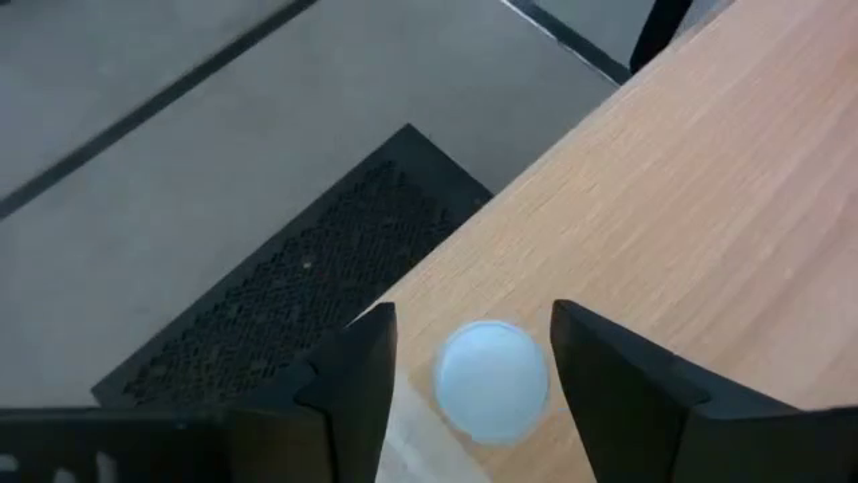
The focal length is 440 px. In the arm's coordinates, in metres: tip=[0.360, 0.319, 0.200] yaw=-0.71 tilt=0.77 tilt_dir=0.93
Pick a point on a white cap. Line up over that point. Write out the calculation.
White cap: pixel (489, 368)
Where the gripper would land: (473, 321)
Gap right in the image ~ 0.003 m
Gap up in the image ~ -0.012 m
Image right, in the arm's axes = (cos(yaw), sin(yaw)) = (cos(-0.71), sin(-0.71)) = (0.758, -0.652)
Image up, in the arm's axes = (-sin(yaw), cos(yaw)) = (0.652, 0.758)
Move = gap right * image right + gap up * image up = 0.003 * (0.758, -0.652) + (-0.012) * (0.652, 0.758) = (-0.006, -0.011) m
Goal = tip + move = (0.360, 0.319) + (-0.006, -0.011) = (0.354, 0.308) m
Distance to move = sqrt((-0.006)**2 + (-0.011)**2) = 0.013 m
Already lined up (within 0.02 m)? 0.013 < 0.02, so yes
